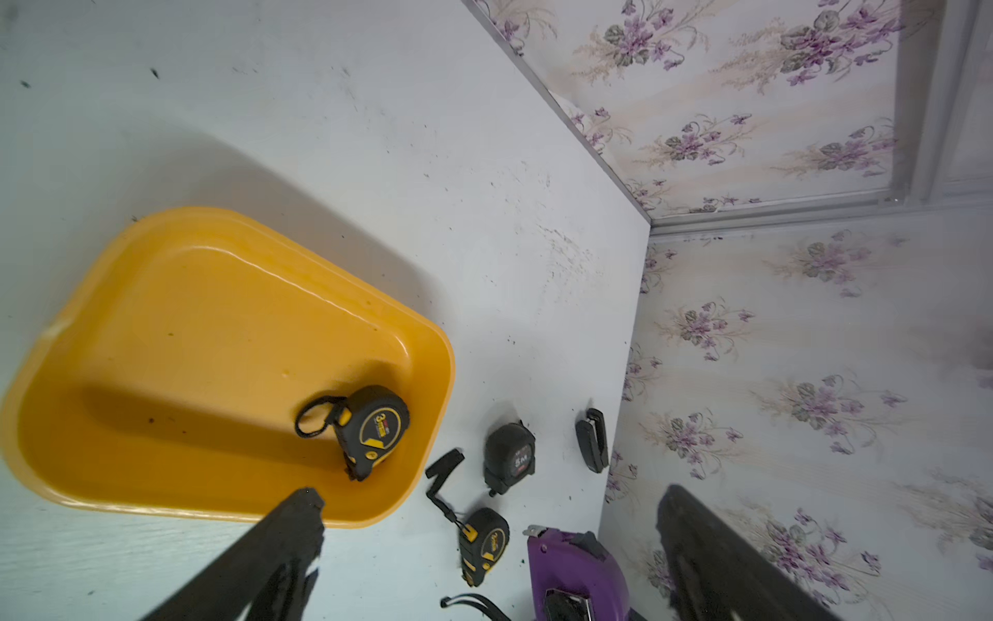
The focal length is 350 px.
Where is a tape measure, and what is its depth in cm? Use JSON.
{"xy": [367, 417], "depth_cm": 30.4}
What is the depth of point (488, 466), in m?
0.440
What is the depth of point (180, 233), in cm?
22.3
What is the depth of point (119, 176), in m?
0.222
